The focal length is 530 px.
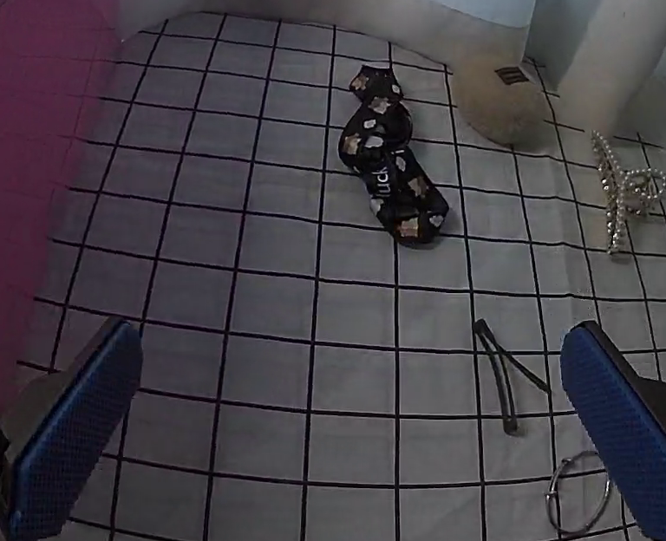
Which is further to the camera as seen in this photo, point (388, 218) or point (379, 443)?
point (388, 218)

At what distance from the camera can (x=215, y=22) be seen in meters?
0.390

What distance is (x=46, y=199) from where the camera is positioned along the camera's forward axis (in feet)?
0.862

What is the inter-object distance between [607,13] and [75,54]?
358 millimetres

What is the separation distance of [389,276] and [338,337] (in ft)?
0.164

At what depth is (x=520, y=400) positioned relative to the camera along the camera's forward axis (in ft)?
0.946

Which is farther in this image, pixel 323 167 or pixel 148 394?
pixel 323 167

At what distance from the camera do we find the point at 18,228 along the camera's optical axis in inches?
8.94

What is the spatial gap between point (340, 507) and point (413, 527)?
1.52 inches

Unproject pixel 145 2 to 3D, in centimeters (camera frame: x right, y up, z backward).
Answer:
(-14.5, 19.6, -34.6)

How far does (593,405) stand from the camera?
3.78 inches

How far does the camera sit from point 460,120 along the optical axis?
378 millimetres

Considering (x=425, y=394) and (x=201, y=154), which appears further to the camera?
(x=201, y=154)

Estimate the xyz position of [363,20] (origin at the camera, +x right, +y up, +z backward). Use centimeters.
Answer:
(2.5, 20.2, -39.9)

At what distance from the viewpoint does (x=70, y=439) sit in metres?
0.081

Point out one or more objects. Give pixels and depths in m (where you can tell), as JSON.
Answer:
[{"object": "black patterned hair tie", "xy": [394, 154]}, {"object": "small silver ring", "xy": [578, 492]}, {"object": "dark hair clip", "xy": [505, 380], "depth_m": 0.293}, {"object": "beige pompom ball", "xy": [505, 107], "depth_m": 0.346}, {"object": "grid-patterned cloth", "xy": [266, 332], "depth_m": 0.287}]

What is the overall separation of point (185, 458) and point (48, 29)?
217 millimetres

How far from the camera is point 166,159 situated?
325mm
